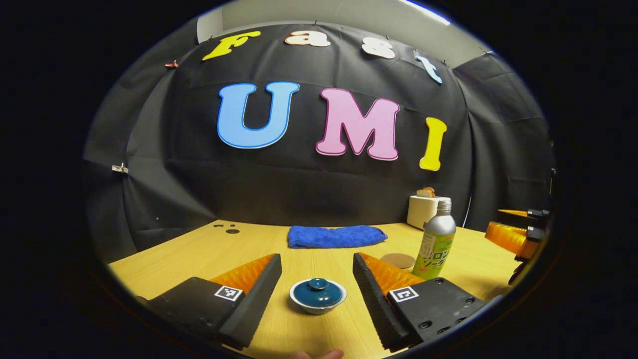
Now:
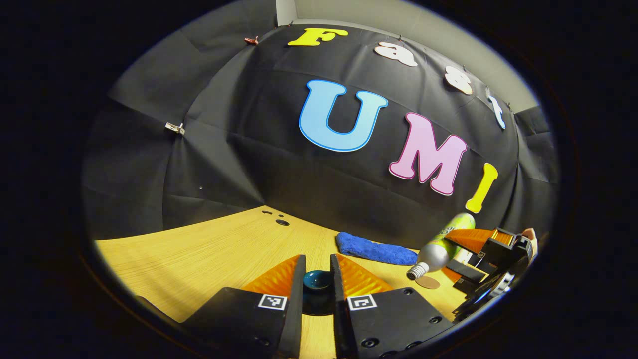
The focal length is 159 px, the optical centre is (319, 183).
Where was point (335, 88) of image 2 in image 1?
[245, 88]
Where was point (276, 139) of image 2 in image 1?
[204, 153]
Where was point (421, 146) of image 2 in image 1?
[345, 118]
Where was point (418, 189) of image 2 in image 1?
[357, 162]
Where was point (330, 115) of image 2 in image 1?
[245, 115]
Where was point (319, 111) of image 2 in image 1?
[234, 115]
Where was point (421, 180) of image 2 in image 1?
[357, 152]
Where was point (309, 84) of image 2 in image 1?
[221, 91]
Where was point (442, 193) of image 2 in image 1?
[386, 159]
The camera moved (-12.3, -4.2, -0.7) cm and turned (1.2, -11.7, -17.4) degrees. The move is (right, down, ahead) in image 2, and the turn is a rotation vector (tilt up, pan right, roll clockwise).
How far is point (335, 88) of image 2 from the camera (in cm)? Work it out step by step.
Same point in image 1: (245, 88)
Lens distortion: too large to triangulate
Estimated depth ≈ 56.6 cm
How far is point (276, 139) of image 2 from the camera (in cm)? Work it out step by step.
Same point in image 1: (204, 153)
Lens distortion: too large to triangulate
Estimated depth ≈ 61.0 cm
